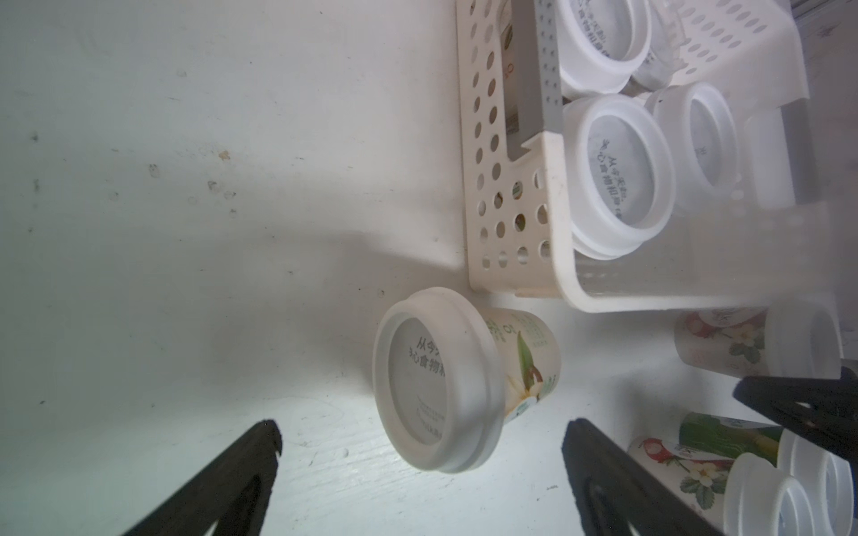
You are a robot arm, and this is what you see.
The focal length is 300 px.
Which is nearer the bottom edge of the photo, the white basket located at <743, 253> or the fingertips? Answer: The fingertips
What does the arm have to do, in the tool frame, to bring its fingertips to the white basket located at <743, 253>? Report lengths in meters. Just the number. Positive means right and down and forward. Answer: (0.287, 0.026, 0.181)
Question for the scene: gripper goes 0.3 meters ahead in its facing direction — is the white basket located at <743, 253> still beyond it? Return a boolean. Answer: False
